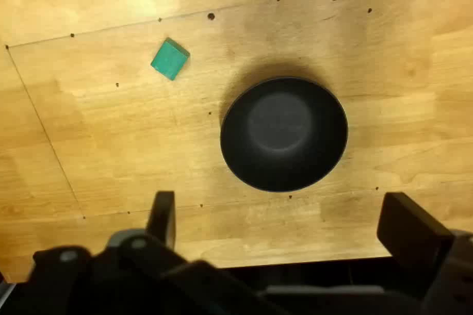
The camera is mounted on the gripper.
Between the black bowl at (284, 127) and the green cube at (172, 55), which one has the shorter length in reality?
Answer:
the green cube
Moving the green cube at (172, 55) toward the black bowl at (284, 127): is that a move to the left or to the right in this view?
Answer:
right
